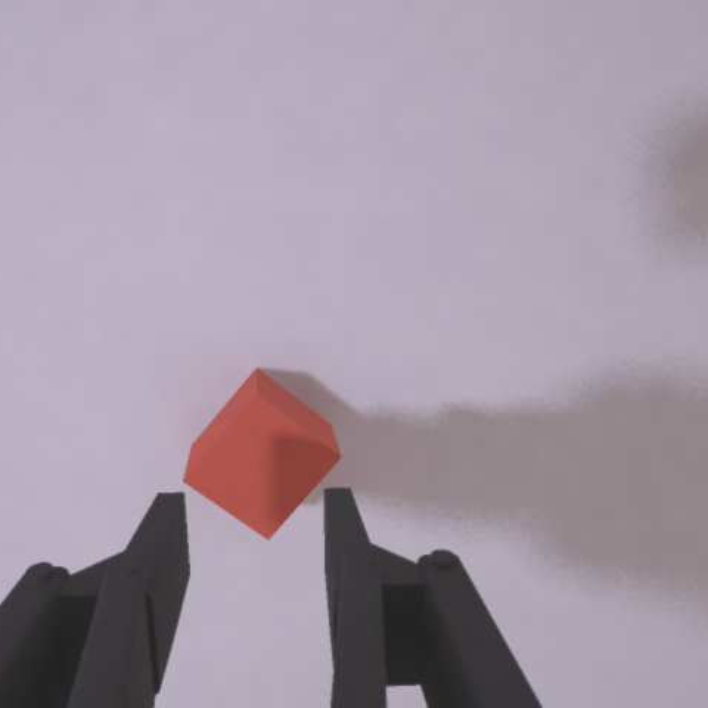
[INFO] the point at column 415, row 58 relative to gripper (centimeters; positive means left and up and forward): [-5, 11, 8]
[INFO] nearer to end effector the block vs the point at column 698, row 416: block
